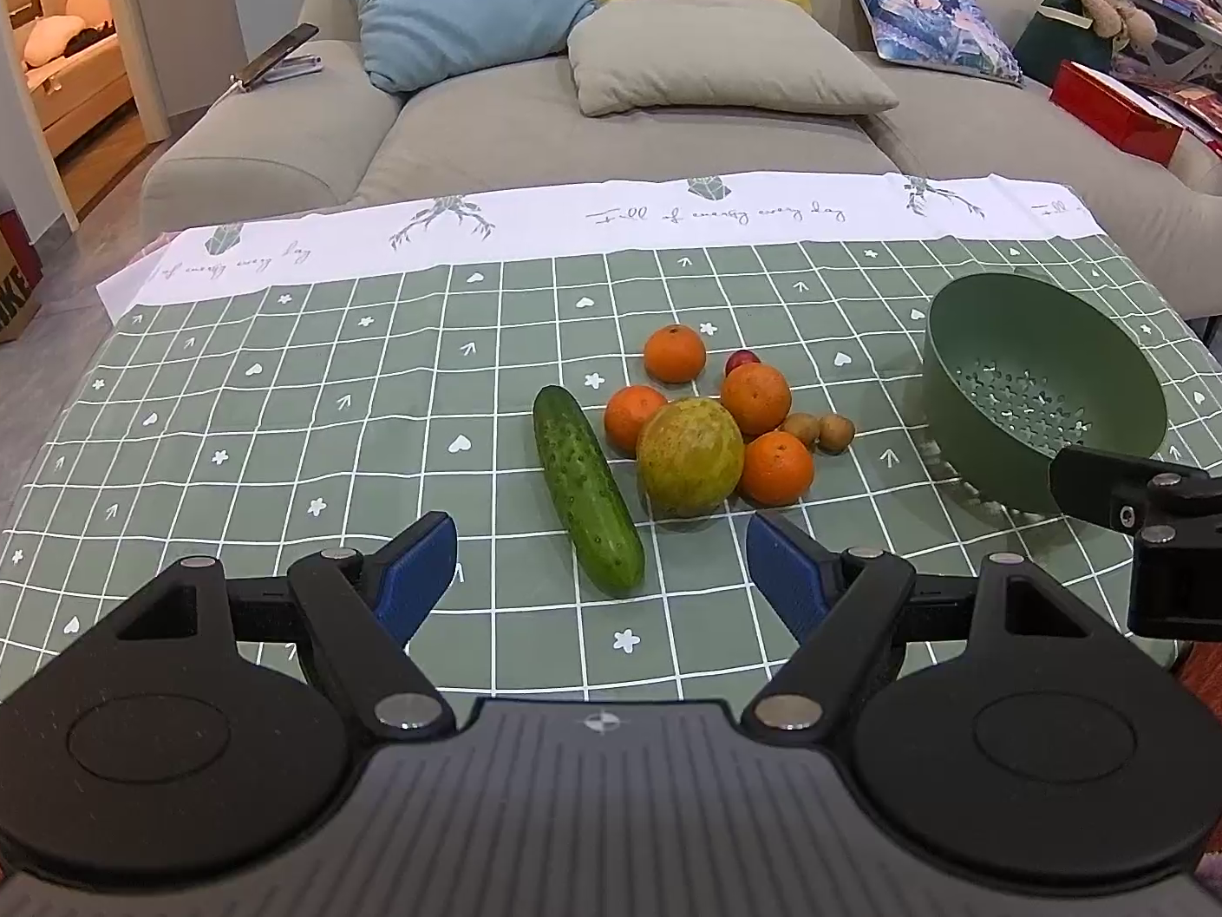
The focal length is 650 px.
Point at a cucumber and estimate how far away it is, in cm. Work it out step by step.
Position in the image: (595, 515)
Edges: (553, 503), (613, 478)
Apparent size = sqrt((613 - 553)**2 + (503 - 478)**2) = 65 px
Physical size ~ 3.7 cm
Distance = focal length * physical size / apparent size = 650 * 3.7 / 65 = 37.0 cm
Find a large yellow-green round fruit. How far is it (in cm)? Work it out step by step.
Position in the image: (691, 441)
Edges: (690, 398), (690, 515)
Apparent size = 515 - 398 = 117 px
Physical size ~ 6.7 cm
Distance = focal length * physical size / apparent size = 650 * 6.7 / 117 = 37.2 cm
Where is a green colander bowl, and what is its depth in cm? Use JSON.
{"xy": [1029, 374], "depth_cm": 44.5}
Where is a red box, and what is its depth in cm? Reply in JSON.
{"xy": [1110, 108], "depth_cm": 84.7}
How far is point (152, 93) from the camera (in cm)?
216.5
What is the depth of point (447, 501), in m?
0.39
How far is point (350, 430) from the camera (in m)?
0.44
